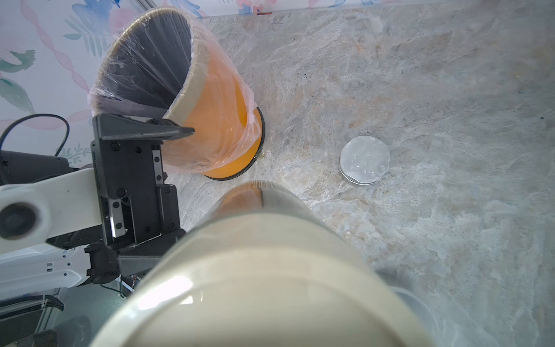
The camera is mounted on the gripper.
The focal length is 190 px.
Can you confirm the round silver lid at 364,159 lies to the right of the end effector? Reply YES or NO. YES
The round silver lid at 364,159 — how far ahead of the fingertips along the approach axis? 26.5 cm
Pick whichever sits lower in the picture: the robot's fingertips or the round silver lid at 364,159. the robot's fingertips
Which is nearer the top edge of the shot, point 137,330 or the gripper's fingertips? the gripper's fingertips
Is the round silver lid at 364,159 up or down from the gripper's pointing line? down
